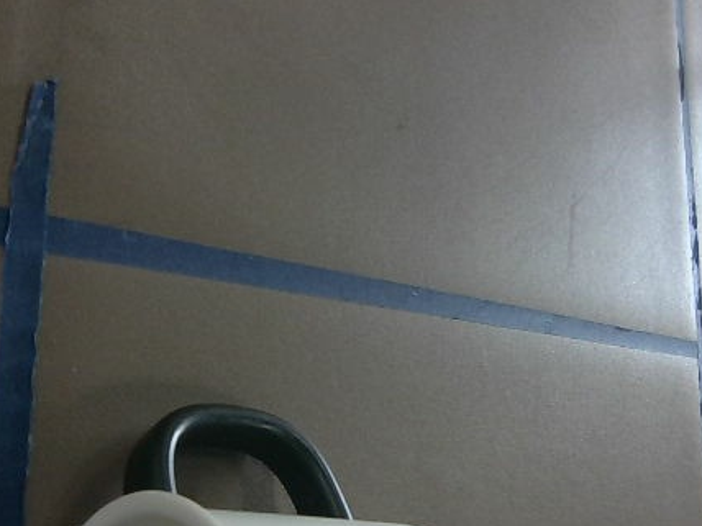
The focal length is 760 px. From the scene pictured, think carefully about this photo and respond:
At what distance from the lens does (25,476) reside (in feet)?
0.59

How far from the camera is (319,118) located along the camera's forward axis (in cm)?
26.3

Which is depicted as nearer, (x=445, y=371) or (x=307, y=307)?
(x=307, y=307)

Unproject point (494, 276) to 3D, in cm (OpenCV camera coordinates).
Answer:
(6.0, 0.6, 32.0)

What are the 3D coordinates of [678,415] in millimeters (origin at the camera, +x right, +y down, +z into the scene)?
(184, 86, 422)

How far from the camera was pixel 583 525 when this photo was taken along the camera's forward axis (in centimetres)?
34.0

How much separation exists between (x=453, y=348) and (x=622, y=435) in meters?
0.14

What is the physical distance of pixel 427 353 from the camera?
28.4cm

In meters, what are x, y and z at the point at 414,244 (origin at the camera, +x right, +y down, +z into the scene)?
(0.024, -0.007, 0.288)

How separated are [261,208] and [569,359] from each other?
0.600 ft

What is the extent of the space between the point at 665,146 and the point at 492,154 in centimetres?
17.7

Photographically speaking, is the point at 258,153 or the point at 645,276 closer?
the point at 258,153

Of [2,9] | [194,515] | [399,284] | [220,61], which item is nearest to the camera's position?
[194,515]

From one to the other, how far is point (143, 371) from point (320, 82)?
0.12m

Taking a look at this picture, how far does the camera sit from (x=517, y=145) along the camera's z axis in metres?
0.35

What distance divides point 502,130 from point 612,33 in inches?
5.24

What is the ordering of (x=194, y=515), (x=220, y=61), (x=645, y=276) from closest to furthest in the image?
1. (x=194, y=515)
2. (x=220, y=61)
3. (x=645, y=276)

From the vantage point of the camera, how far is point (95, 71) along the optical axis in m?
0.21

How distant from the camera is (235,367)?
0.736 ft

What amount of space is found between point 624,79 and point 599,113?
40 mm

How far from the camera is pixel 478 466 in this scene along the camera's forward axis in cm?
29.6

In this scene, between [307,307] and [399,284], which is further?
[399,284]

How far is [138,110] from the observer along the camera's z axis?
0.707 ft
